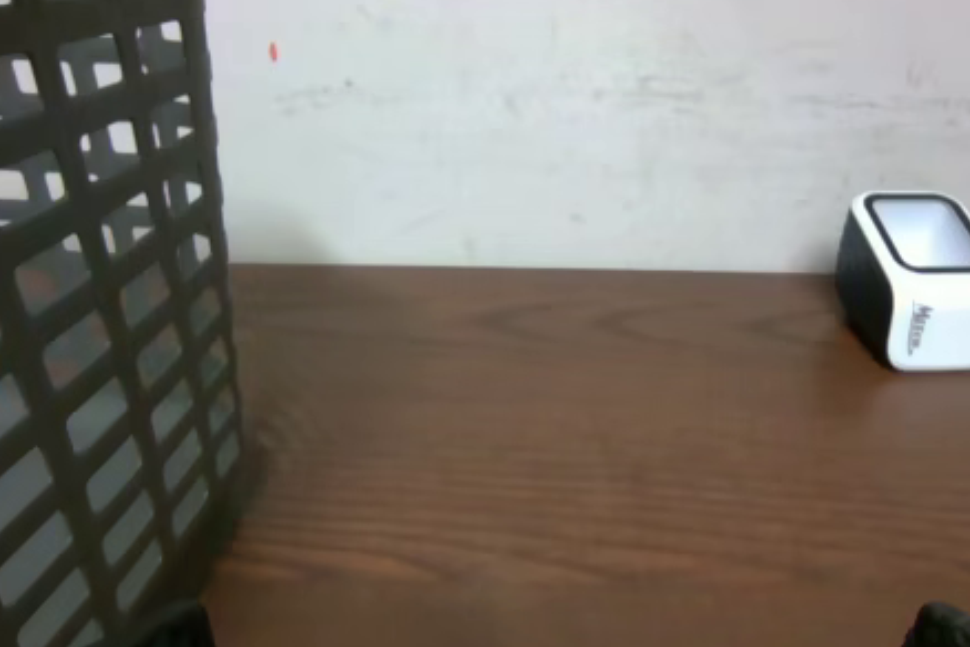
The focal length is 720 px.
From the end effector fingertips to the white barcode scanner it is 43.7 cm.
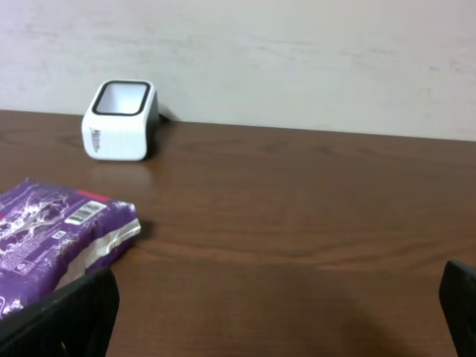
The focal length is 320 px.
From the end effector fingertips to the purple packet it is 23.9 cm.
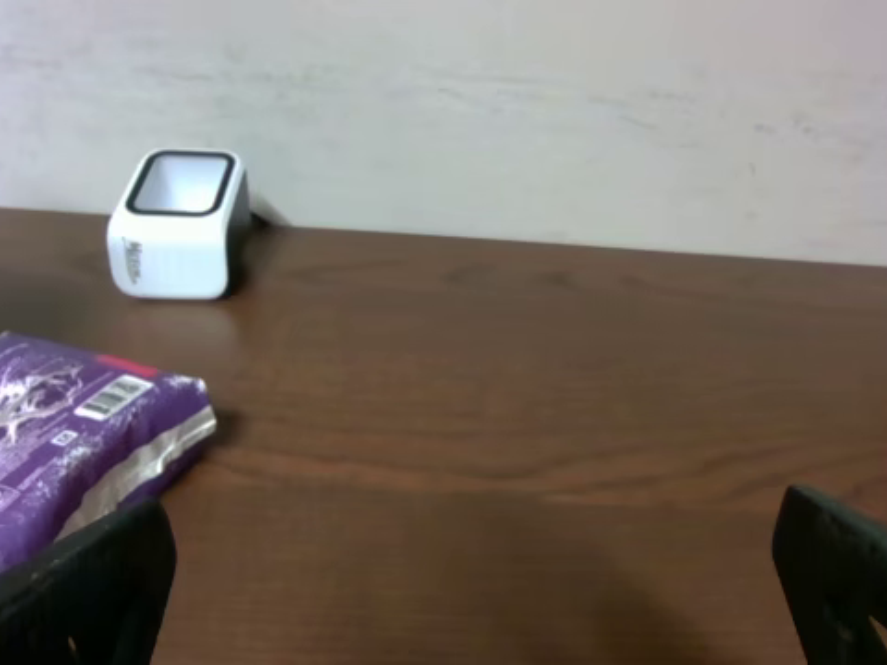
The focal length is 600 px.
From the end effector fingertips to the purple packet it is 24.0 cm.
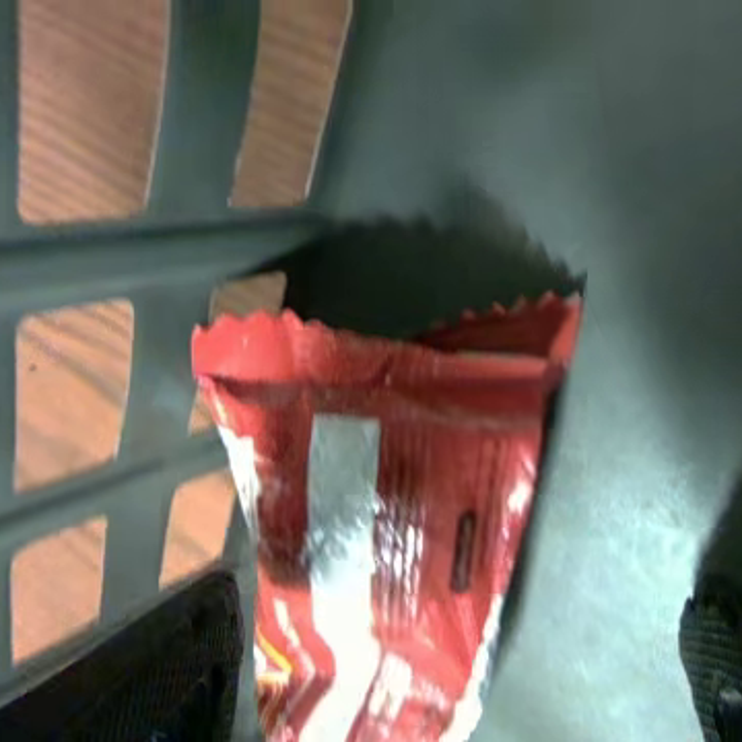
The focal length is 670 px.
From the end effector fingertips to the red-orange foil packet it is 2.8 cm.
